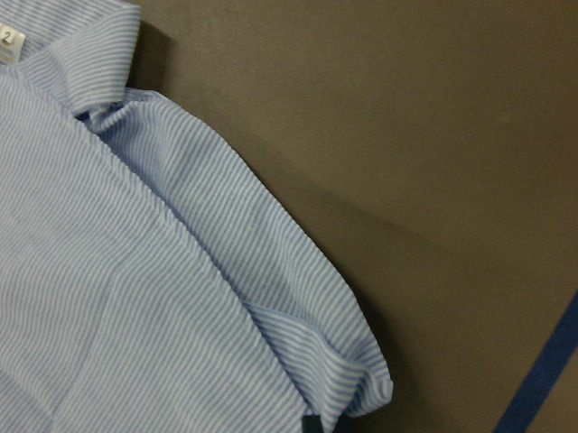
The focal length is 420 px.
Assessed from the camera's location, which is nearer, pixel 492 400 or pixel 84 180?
pixel 492 400

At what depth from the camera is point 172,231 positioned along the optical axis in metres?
0.185

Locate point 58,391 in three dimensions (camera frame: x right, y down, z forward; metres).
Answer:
(-0.110, 0.084, 0.197)

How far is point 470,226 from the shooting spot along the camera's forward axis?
170mm

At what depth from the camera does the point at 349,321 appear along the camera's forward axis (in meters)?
0.155

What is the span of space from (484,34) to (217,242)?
5.66 inches

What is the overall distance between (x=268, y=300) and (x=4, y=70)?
0.188 m

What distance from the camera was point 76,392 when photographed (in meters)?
0.192

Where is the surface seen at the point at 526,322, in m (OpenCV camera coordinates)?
(0.092, 0.042, 0.163)

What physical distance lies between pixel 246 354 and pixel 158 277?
0.051 m

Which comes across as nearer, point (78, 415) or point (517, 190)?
point (517, 190)

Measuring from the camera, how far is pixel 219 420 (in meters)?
0.164

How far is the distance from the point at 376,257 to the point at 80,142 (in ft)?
0.482

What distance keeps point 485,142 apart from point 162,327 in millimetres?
155

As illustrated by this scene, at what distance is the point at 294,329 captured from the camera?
6.41 inches

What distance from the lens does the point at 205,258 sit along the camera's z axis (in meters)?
0.180

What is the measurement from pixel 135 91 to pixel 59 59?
4.5 cm

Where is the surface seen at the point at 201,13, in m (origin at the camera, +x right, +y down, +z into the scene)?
(-0.043, -0.099, 0.205)

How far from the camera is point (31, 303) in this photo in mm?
201

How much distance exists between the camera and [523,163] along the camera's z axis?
166 mm
